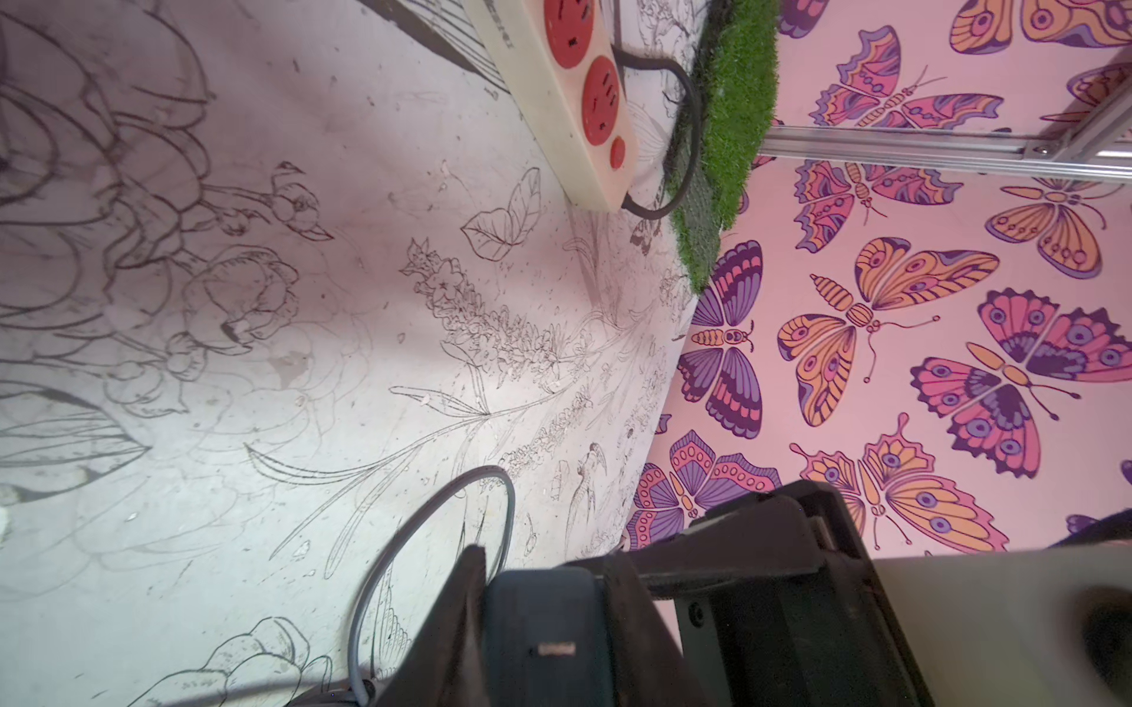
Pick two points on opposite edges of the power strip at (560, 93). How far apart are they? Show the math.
True size ≈ 5.2 cm
Endpoints: (522, 114), (615, 64)
Apparent size = √((615 − 522)² + (114 − 64)²) = 106 px
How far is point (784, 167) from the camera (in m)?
0.721
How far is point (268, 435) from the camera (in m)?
0.138
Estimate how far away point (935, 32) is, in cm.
46.9
